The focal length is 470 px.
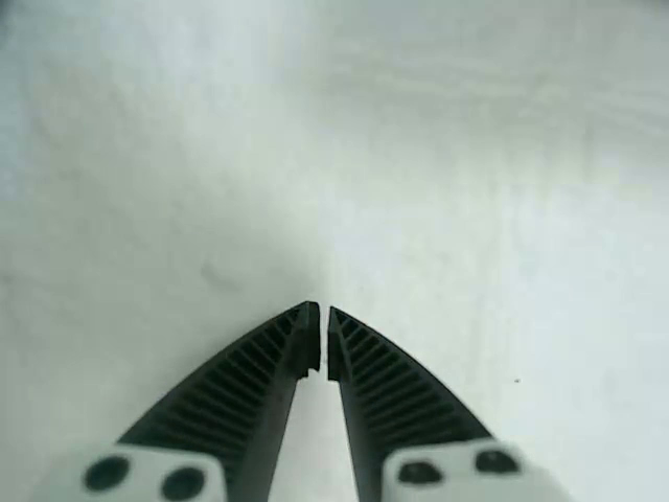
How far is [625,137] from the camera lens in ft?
0.441

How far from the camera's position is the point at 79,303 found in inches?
4.94

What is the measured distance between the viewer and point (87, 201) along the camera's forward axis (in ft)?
0.407

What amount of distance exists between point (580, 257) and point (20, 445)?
0.163m

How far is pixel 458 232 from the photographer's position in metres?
0.132

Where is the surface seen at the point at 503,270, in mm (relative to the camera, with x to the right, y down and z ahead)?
(45, 5, 134)

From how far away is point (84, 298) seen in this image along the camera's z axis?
4.94 inches

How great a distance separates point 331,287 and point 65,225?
7.2 cm

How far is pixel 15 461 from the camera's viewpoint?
12.7cm

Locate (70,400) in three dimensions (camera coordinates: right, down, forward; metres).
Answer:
(-0.074, 0.040, 0.127)

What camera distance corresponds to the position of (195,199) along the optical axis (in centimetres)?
12.6

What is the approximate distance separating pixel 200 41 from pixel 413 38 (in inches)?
2.22

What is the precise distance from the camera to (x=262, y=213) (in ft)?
0.419

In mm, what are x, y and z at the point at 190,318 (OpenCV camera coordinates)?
(-42, 18, 128)

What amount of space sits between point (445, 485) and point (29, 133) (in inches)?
5.01

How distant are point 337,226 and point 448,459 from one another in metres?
0.070

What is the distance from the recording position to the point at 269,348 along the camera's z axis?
11.0 centimetres

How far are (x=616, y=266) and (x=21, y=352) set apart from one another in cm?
16.6
